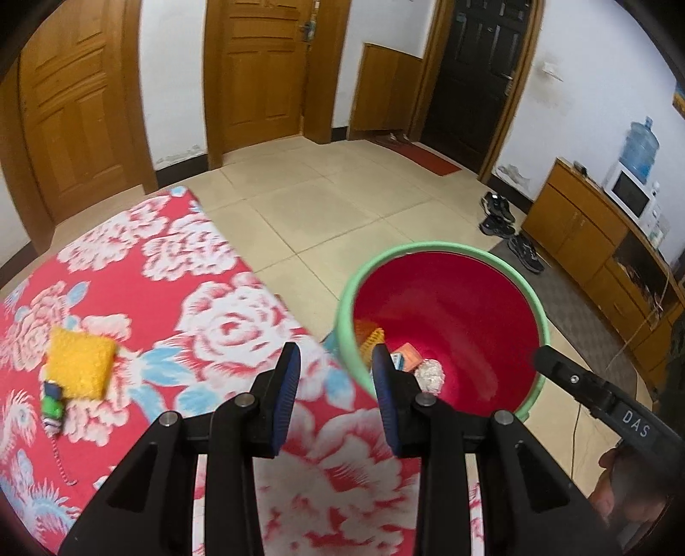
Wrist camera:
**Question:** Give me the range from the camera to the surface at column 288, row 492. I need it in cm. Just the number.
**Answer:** 11.4

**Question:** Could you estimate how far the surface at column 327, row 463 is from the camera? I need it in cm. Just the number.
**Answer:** 13.0

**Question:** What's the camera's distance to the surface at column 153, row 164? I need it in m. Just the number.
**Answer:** 1.133

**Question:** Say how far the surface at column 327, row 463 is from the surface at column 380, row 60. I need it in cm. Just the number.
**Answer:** 231.6

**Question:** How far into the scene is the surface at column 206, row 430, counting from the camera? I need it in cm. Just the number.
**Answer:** 6.6

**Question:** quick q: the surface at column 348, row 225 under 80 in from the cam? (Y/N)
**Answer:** Y

